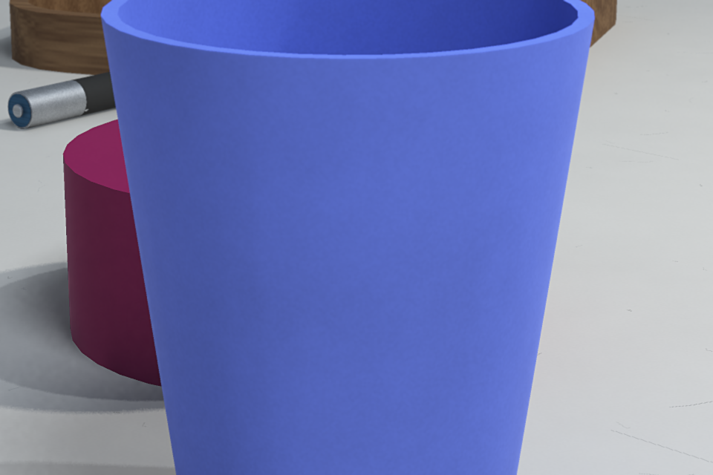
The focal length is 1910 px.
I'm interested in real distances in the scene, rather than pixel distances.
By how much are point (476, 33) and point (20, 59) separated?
477 millimetres

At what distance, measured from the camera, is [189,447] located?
1.188ft

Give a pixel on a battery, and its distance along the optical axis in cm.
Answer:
[61,101], 72.7 cm

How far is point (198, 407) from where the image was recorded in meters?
0.35

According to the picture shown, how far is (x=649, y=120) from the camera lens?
2.430 ft

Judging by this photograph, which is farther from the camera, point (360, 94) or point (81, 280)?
point (81, 280)

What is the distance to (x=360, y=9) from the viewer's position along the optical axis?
15.72 inches

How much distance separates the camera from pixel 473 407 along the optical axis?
0.35 m

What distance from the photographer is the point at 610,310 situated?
526mm

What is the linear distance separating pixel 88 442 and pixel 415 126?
15.1cm

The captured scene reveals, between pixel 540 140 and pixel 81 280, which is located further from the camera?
pixel 81 280

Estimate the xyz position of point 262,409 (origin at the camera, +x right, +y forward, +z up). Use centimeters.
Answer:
(-1.7, 34.4, -3.1)

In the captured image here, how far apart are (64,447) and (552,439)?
0.11 meters

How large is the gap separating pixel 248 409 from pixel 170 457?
3.45 inches

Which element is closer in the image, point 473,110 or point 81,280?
point 473,110

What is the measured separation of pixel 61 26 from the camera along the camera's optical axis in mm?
814

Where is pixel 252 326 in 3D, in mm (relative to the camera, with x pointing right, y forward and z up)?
(-18, 338, -16)

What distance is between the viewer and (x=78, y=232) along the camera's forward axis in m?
0.48
